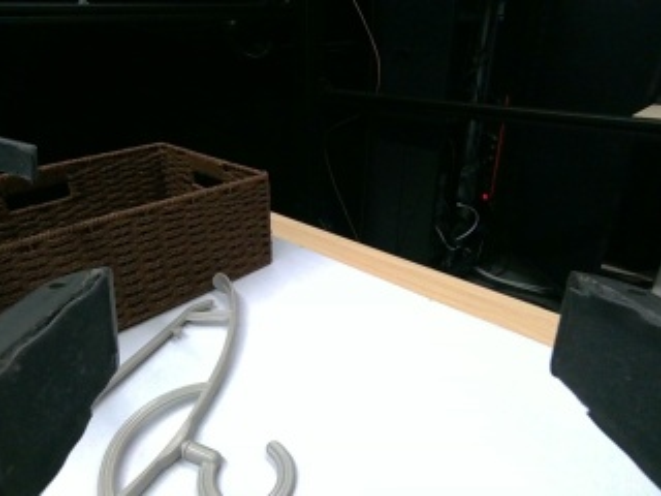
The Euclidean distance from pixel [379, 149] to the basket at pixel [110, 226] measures 132.1 cm.
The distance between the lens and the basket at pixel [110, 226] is 40.6 cm.
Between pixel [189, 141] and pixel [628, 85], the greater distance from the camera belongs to pixel [628, 85].
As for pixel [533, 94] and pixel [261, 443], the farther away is pixel [533, 94].
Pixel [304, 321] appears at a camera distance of 47.0 cm.
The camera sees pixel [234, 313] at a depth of 46.2 cm.
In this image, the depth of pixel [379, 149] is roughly 162.8 cm.
